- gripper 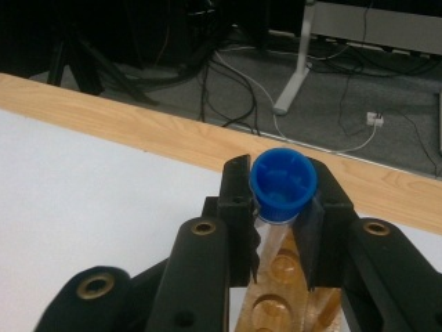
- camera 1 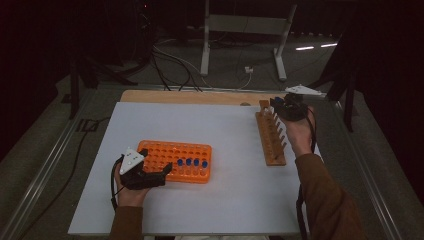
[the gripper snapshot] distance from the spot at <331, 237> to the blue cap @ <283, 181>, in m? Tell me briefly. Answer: 0.025 m
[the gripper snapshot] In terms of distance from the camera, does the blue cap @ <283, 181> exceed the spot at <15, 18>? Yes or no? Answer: No
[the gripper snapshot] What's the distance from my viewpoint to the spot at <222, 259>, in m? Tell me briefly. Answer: Estimated at 0.060 m.
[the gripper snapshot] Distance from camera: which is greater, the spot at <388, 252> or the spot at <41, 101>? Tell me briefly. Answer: That would be the spot at <41, 101>.
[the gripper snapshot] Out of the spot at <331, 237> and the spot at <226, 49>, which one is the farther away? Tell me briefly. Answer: That would be the spot at <226, 49>.
